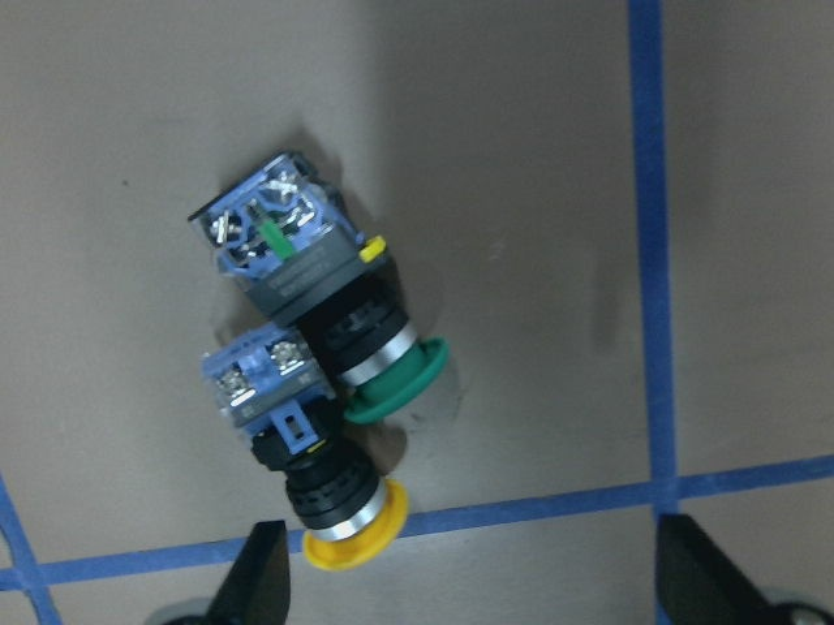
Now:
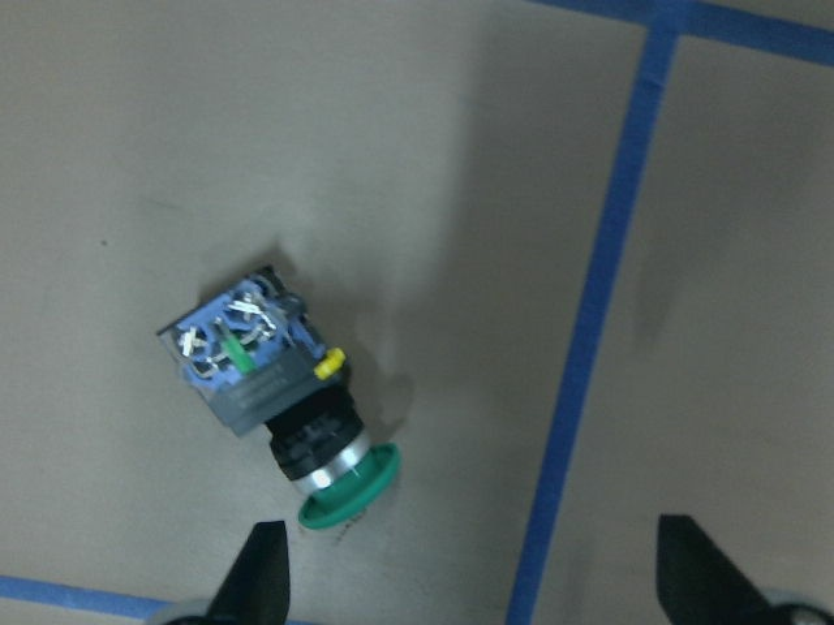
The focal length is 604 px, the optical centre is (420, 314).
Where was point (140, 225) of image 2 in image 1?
[146, 155]
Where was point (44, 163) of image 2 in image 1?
[31, 121]
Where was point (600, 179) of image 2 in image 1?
out of view
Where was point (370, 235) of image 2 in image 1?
[380, 83]
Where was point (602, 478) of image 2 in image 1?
[702, 270]
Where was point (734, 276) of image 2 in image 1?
out of view
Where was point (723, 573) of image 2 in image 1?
on the gripper
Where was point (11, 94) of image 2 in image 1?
out of view
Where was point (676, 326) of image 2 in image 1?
[736, 75]
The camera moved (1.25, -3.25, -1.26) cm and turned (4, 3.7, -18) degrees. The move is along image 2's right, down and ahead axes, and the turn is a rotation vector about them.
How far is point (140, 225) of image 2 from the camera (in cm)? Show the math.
In image 1: (146, 155)
Lens distortion: small
Corrected for the turn = (146, 155) rotated by (-4, -3.7, 18) degrees = (162, 112)
Parallax in y = 112 − 225 = -113 px
Pixels from centre = 112 − 314 = -202 px
Depth = (focal length × move down − pixels from centre × move ahead) ÷ parallax = (604 × (-3.25) − (-202) × (-1.26)) ÷ (-113) = (-1963 − 254.52) ÷ (-113) = -2217.52 ÷ (-113) = 19.6 cm
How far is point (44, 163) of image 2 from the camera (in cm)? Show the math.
In image 1: (31, 121)
Lens distortion: small
Corrected for the turn = (31, 121) rotated by (-4, -3.7, 18) degrees = (60, 42)
Parallax in y = 42 − 163 = -121 px
Pixels from centre = 42 − 314 = -272 px
Depth = (focal length × move down − pixels from centre × move ahead) ÷ parallax = (604 × (-3.25) − (-272) × (-1.26)) ÷ (-121) = (-1963 − 342.72) ÷ (-121) = -2305.72 ÷ (-121) = 19.1 cm
